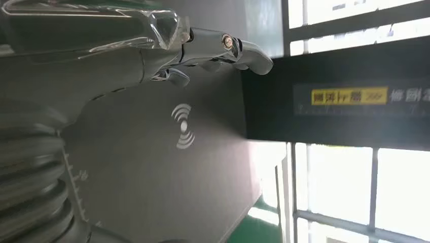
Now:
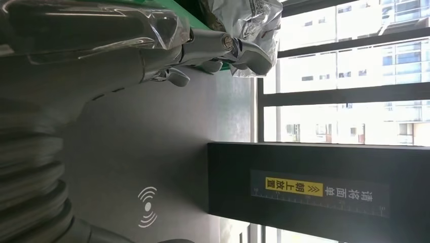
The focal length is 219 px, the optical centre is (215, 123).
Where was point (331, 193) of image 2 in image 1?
[399, 97]
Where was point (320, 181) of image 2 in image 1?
[383, 86]
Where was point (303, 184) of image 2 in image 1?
[360, 92]
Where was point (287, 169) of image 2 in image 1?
[339, 78]
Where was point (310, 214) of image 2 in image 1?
[368, 126]
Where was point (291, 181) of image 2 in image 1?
[345, 91]
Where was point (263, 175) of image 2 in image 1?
[309, 89]
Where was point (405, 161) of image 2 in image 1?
out of view
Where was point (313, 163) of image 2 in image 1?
[375, 64]
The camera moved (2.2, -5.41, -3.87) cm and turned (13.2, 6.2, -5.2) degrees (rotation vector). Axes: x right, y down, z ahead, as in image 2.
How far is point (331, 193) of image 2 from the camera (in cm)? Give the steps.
Same point in image 1: (399, 97)
Lens distortion: small
Without the rotation = (399, 97) rotated by (-13.2, -6.2, 5.2) degrees = (362, 162)
Disparity in x = 362 - 331 = 31 px
Pixels from centre = 362 - 215 = 147 px
Depth = (focal length * move right - pixels from centre * move ahead) / disparity = (219 * 2.2 - 147 * (-3.87)) / 31 = (481.8 - (-568.89)) / 31 = 1050.69 / 31 = 33.9 cm
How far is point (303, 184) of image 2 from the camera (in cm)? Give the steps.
Same point in image 1: (360, 92)
Lens distortion: small
Without the rotation = (360, 92) rotated by (-13.2, -6.2, 5.2) degrees = (328, 154)
Disparity in y = 154 - 184 = -30 px
Pixels from centre = 154 - 123 = 31 px
Depth = (focal length * move down - pixels from centre * move ahead) / disparity = (219 * (-5.41) - 31 * (-3.87)) / (-30) = (-1184.79 - (-119.97)) / (-30) = -1064.82 / (-30) = 35.5 cm
